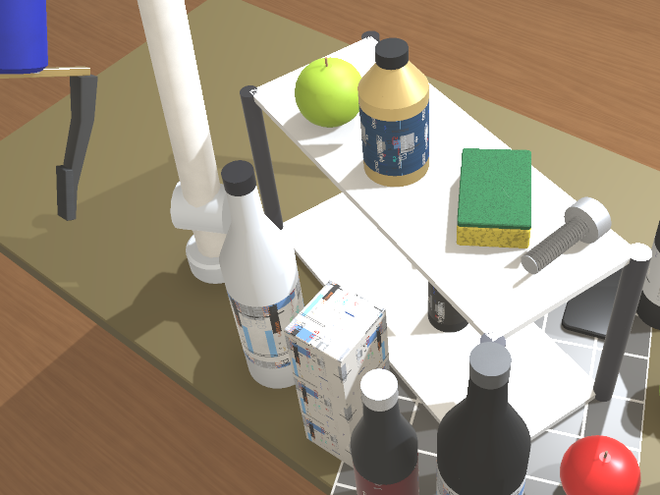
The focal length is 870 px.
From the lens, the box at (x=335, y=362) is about 30.4 in away.
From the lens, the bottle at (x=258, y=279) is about 33.3 in away.
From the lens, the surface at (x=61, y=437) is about 75.1 in away.
